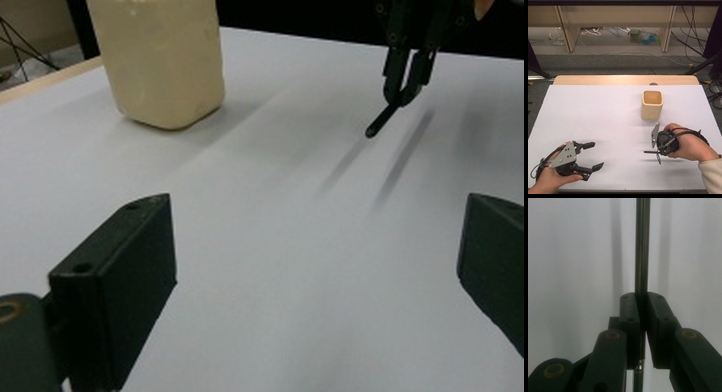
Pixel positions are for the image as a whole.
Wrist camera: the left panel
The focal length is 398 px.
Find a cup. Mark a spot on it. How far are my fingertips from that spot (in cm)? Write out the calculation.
Where the fingertips would meet: pixel (320, 216), depth ≈ 11.4 cm
Cup: pixel (157, 50), depth ≈ 30.6 cm
Forward = object depth - fingertip depth = 30.6 - 11.4 = 19.2 cm
Right of the fingertips ≈ -10.9 cm
Down from the fingertips ≈ -11.6 cm
Total distance = sqrt(forward^2 + right^2 + down^2) = sqrt(19.2^2 + (-10.9)^2 + (-11.6)^2) = 24.9 cm
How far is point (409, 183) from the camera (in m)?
0.29
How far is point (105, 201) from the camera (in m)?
0.27
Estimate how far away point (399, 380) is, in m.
0.17
